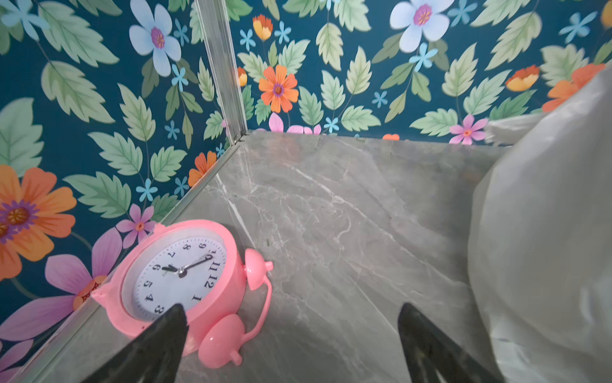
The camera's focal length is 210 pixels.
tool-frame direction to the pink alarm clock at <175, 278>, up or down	down
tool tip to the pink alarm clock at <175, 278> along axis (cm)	7.8
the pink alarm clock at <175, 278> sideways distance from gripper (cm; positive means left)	10.9
